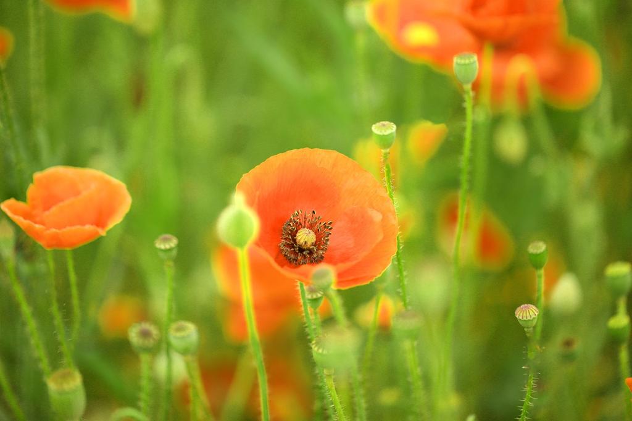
From this photo, how wide is the orange poppy flower seen at column 321, row 215, in cm? Number only.
Answer:
6.1
What would you say the width of the dark flower center seen at column 305, row 238 is, in cm? Number only.
Answer:
1.9
The poppy seed pod seen at column 238, row 225: how wide, in cm? Number only.
Answer:
1.3
What's the depth to the dark flower center seen at column 305, row 238, in cm? Number only.
Answer:
42.5
